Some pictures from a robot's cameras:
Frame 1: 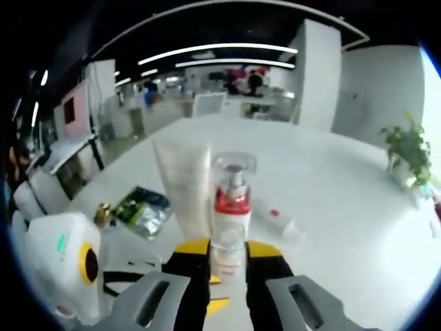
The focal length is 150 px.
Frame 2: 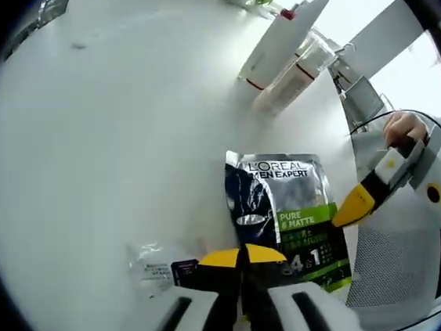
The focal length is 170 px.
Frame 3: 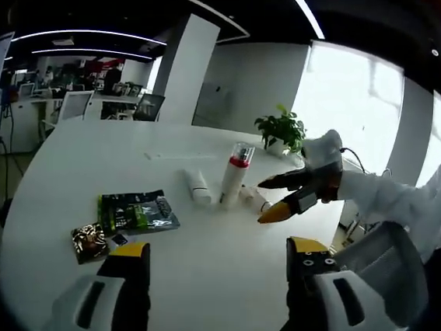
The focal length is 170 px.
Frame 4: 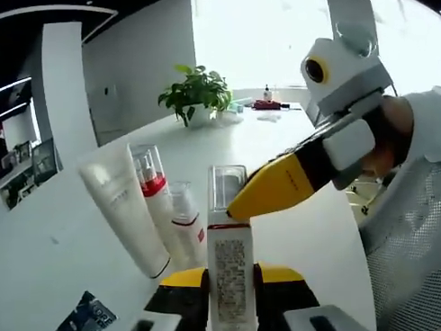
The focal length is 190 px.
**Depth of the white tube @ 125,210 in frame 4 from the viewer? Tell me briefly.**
That's 156 mm.

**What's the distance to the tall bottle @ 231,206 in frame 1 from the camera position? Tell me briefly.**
About 137 mm from the camera.

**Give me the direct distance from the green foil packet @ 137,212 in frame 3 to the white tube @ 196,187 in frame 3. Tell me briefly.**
~164 mm

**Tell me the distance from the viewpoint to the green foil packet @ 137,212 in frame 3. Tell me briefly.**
I'd say 287 mm.

